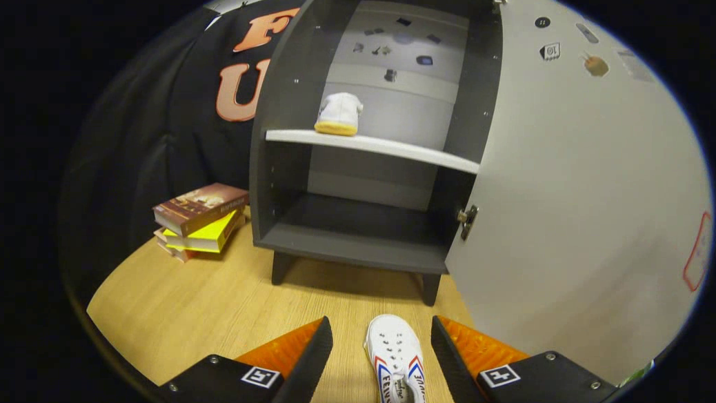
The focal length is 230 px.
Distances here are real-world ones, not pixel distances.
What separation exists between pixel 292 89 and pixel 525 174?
38.8 centimetres

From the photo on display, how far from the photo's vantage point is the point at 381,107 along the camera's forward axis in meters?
0.534

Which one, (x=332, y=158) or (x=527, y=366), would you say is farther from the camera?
(x=332, y=158)

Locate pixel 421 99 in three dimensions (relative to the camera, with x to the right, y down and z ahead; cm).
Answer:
(15.4, -31.1, 51.6)

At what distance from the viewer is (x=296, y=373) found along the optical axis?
0.068 metres

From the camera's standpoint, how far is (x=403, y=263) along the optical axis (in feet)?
1.126

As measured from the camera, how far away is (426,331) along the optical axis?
0.326m

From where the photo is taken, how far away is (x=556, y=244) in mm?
140

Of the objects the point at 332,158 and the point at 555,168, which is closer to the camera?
the point at 555,168

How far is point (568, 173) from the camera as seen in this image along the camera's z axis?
13.7 cm

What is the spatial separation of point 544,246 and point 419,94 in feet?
1.688

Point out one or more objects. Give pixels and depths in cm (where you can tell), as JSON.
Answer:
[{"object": "cabinet", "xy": [297, 110], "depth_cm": 39.9}, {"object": "white shoe", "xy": [396, 370], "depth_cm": 21.6}, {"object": "metal hinge", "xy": [468, 219], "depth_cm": 31.3}, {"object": "wooden table", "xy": [172, 308]}, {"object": "white shelf", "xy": [380, 145], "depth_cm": 29.9}]

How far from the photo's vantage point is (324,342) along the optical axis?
0.376 feet

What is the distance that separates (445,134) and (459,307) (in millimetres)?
487

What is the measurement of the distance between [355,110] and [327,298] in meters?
0.372

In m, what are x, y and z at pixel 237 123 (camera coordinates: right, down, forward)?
(-0.428, -0.326, 0.672)

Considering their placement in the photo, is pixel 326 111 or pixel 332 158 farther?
pixel 332 158

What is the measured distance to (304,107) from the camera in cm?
43.6
